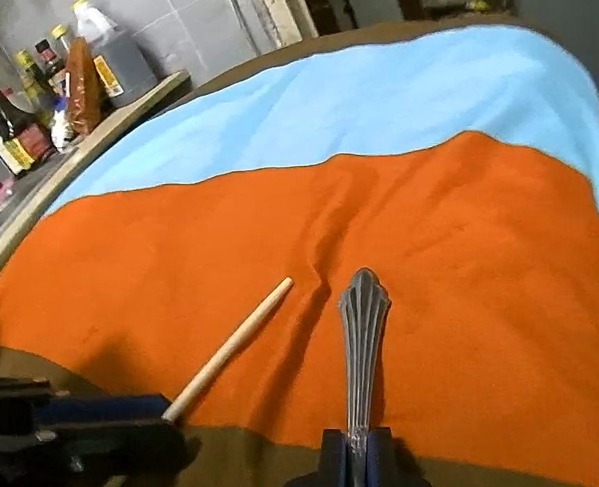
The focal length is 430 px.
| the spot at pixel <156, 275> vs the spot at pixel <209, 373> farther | the spot at pixel <156, 275> |
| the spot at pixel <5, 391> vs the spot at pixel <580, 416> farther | the spot at pixel <5, 391> |
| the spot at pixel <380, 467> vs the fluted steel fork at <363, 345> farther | the fluted steel fork at <363, 345> |
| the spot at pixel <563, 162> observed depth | 182 mm |
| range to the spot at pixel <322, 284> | 174 mm |
